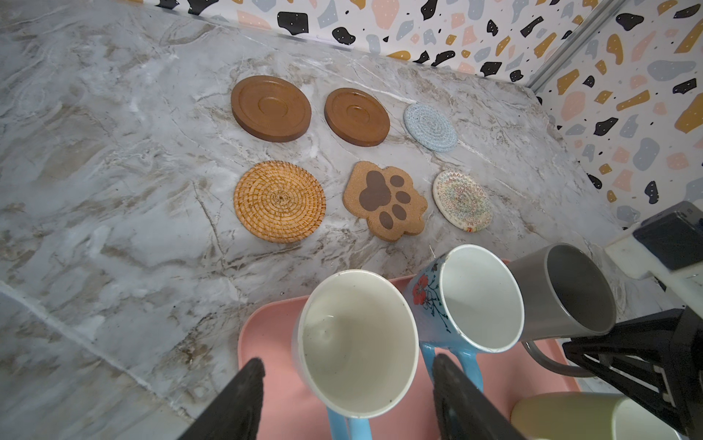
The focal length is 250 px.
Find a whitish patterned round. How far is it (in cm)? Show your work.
Location: (462, 200)
Opposite edges: (436, 175), (487, 226)
Apparent size = sqrt((487 - 436)^2 + (226 - 175)^2) = 72 px
Actual size ≈ 10.6 cm
Distance = focal length * actual size / apparent size = 250 * 10.6 / 72 = 36.8 cm
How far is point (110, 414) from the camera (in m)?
0.18
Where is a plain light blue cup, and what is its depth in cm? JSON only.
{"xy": [357, 335], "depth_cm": 23.6}
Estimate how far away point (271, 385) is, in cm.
21.9
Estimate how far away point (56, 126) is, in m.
0.26
